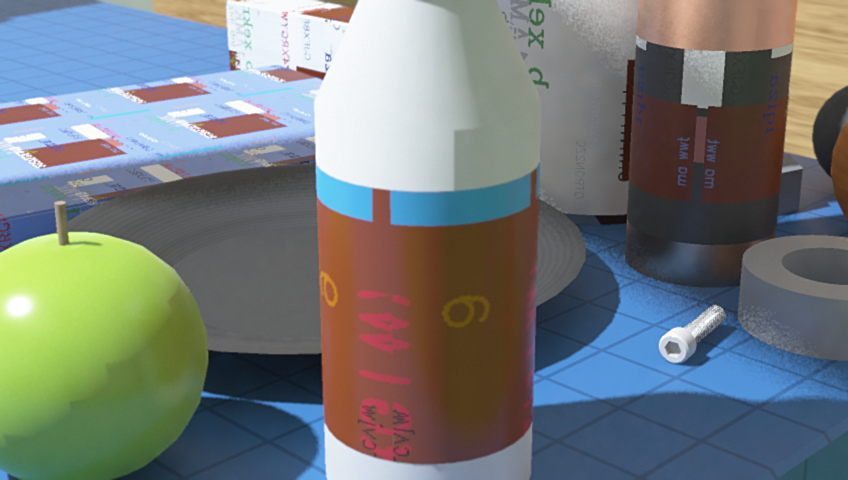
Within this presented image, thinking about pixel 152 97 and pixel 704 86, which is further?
pixel 152 97

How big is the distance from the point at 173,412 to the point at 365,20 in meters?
0.101

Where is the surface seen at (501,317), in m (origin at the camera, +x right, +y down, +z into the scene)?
(0.017, 0.017, 0.292)

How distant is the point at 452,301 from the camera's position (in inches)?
11.23

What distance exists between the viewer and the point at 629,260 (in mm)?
456

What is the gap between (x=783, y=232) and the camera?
48.9cm

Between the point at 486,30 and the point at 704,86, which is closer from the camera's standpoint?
the point at 486,30

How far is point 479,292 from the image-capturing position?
0.941 feet

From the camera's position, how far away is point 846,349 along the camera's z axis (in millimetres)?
383

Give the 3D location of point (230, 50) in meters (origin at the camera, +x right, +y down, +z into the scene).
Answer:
(-0.106, -0.104, 0.727)

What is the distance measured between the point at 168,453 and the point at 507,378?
93mm

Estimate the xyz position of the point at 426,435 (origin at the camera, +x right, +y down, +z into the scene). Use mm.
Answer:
(1, 44, 296)

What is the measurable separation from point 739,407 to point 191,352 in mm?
149

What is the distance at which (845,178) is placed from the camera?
1.494 feet

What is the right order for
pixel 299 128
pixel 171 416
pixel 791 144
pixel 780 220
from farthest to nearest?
pixel 791 144 > pixel 299 128 > pixel 780 220 > pixel 171 416

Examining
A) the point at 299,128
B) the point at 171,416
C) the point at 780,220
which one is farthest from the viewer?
the point at 299,128

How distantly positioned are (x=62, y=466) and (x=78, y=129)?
0.302 meters

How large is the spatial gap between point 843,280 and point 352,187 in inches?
8.05

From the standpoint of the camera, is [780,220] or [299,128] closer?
[780,220]

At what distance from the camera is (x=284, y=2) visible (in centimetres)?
71.4

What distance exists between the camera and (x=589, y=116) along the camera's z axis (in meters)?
0.477

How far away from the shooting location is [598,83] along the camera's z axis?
473 mm

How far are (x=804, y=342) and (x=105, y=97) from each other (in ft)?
1.217
